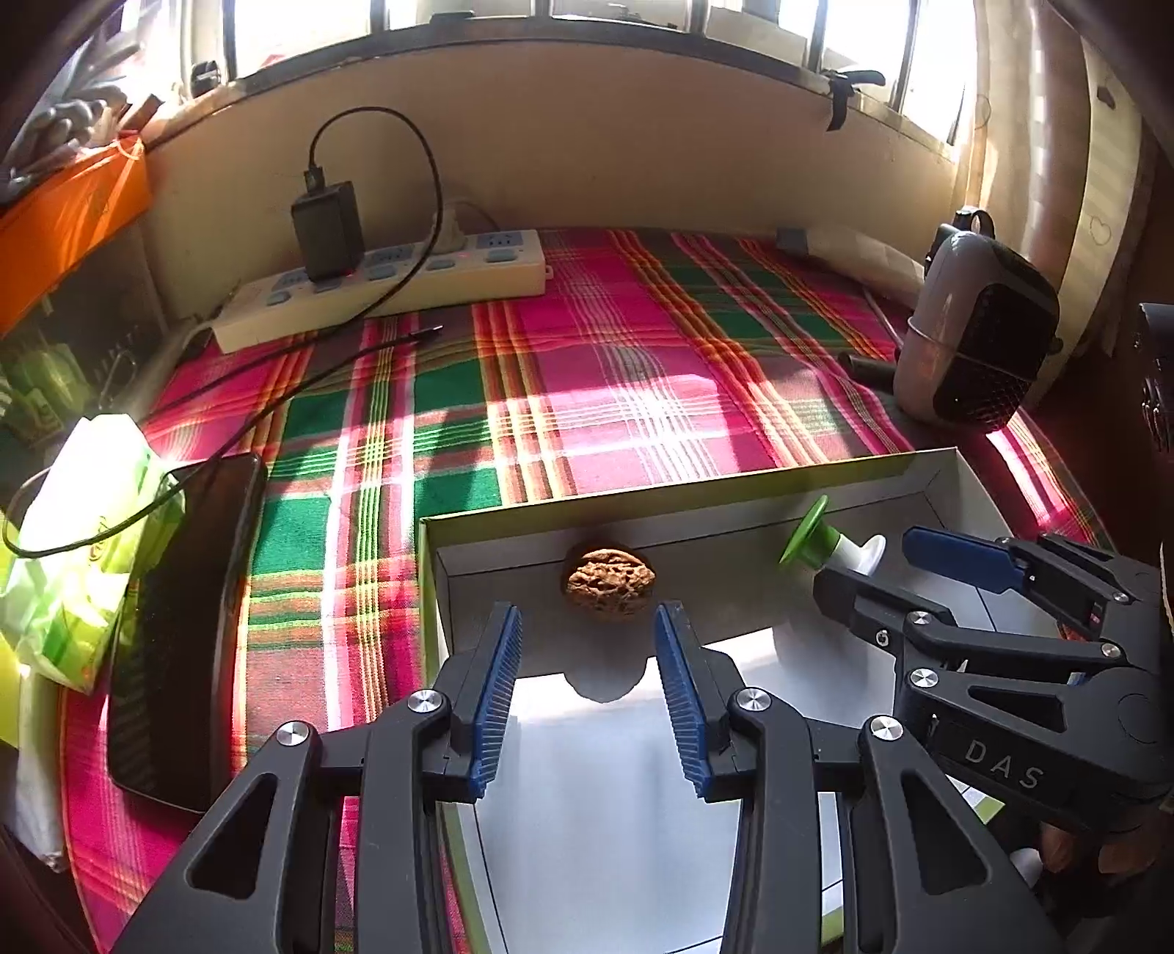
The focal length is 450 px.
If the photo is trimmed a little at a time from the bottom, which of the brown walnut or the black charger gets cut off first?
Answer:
the brown walnut
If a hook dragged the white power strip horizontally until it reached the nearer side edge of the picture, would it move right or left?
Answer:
left
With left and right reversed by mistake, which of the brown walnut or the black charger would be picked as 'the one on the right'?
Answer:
the black charger
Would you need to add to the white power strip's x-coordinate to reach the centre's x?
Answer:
yes
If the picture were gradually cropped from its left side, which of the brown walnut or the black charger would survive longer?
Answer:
the brown walnut
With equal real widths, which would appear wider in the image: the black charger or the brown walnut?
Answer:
the brown walnut
